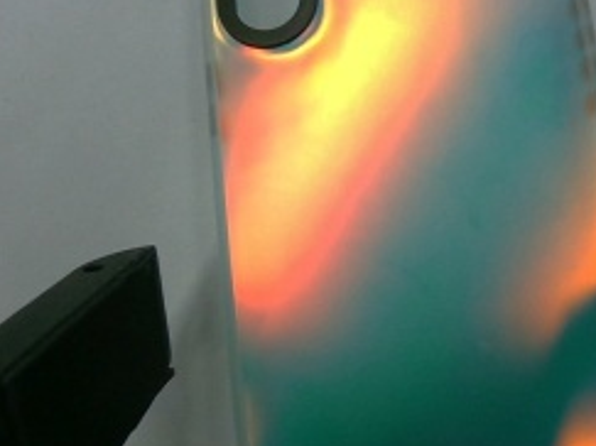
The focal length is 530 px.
Query: Compute the depth of the phone case located at x=423, y=251 in camera coordinates. Round it. Tell me briefly. Not visible? Then just say "none".
Result: The depth of the phone case located at x=423, y=251 is 4in.
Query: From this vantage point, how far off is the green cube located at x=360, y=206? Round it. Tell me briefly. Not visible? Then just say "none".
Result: none
Query: How far into the scene is the surface at x=99, y=40, counting from the camera? Round it. Answer in a sentence.
Result: From the look of it, the surface at x=99, y=40 is 5in from the camera.
